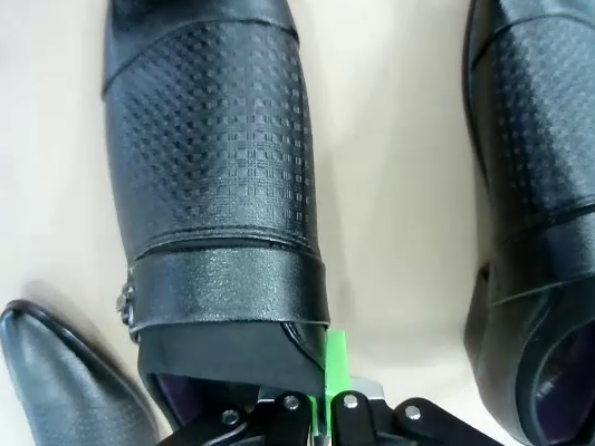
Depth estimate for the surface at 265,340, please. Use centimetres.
Looks like 10.7 cm.
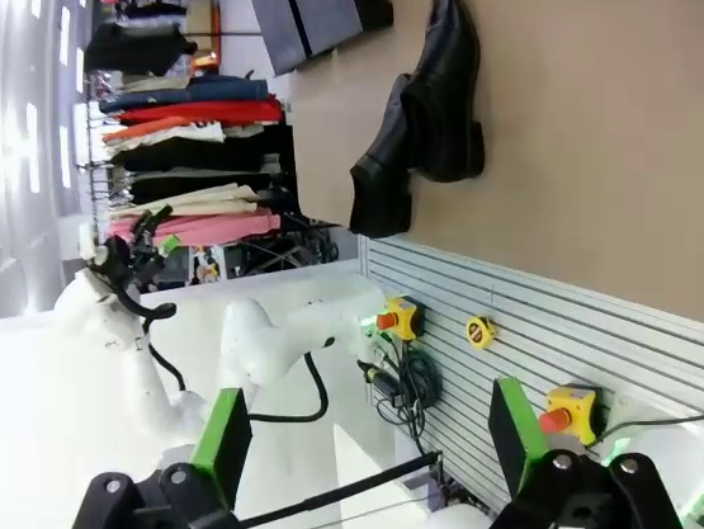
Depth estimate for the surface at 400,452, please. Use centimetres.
Looks like 136.1 cm.
